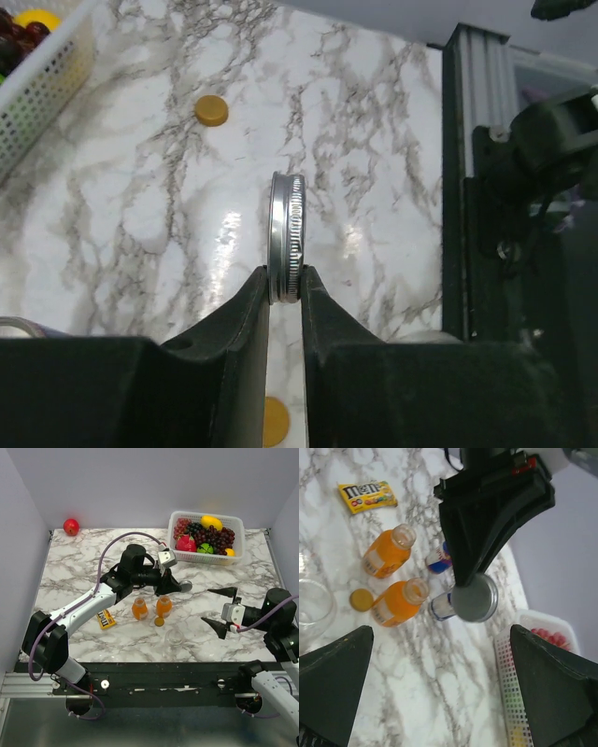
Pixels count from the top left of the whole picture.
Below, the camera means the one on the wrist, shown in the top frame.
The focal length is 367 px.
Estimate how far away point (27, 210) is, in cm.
36.7
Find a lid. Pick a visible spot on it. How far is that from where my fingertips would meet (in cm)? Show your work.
Where the fingertips would meet: pixel (286, 274), depth ≈ 14.9 cm
Lid: pixel (287, 237), depth ≈ 12.5 cm
Forward = object depth − fingertip depth = 12.5 − 14.9 = -2.4 cm
Right of the fingertips ≈ 0.2 cm
Down from the fingertips ≈ -1.5 cm
Distance = √(forward² + right² + down²) = √((-2.4)² + 0.2² + (-1.5)²) = 2.8 cm
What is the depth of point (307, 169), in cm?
44.5
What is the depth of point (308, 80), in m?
0.505
